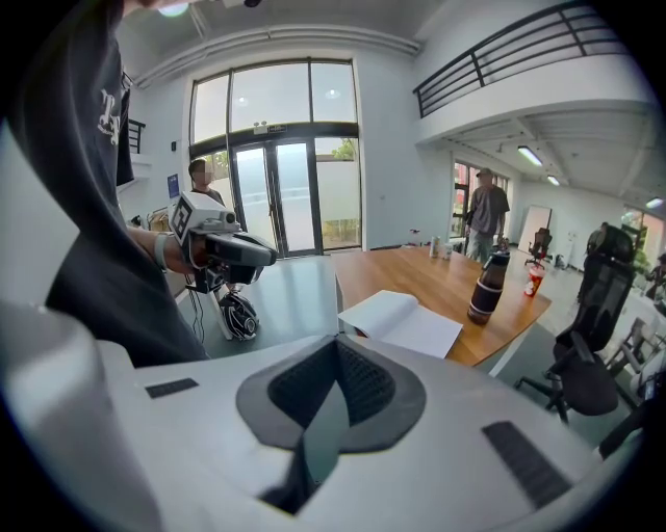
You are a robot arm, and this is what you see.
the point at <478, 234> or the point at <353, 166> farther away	the point at <353, 166>
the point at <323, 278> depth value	8.3 ft
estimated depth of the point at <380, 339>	1.4 ft
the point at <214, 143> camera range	7.5 ft
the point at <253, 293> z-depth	7.1 ft
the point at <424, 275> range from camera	2.6 ft
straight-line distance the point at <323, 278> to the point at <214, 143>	11.6 ft
